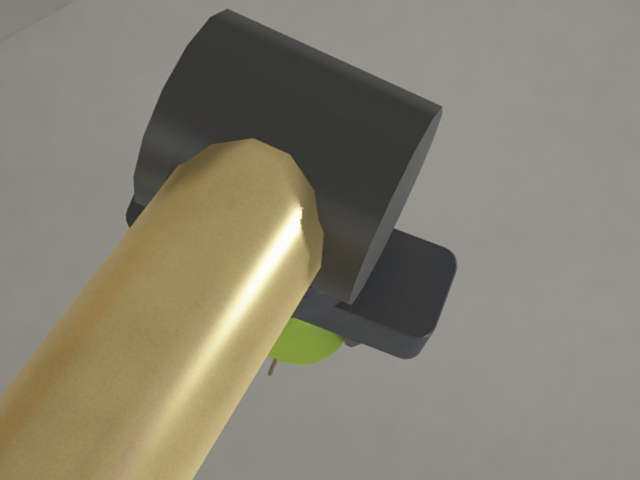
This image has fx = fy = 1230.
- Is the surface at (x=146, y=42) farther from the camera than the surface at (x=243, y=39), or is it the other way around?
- The surface at (x=146, y=42)
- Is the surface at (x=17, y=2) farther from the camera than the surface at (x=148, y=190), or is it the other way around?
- The surface at (x=17, y=2)
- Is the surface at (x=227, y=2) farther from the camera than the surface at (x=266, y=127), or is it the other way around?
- The surface at (x=227, y=2)
